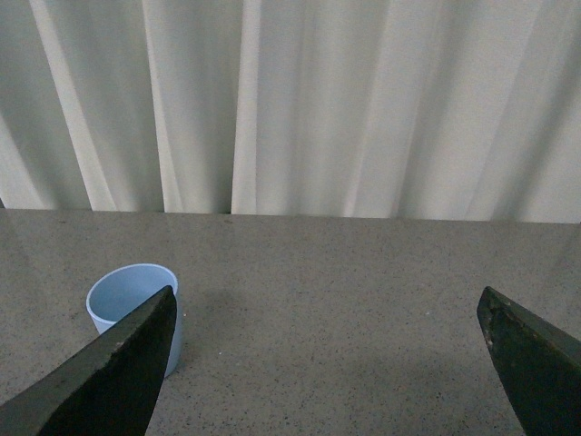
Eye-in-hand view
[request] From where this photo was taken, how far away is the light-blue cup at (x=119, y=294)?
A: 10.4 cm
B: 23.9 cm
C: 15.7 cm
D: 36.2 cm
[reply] D
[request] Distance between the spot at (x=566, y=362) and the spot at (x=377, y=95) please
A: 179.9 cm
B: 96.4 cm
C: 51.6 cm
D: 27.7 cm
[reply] C
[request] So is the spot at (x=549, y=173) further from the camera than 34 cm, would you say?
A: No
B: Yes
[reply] B
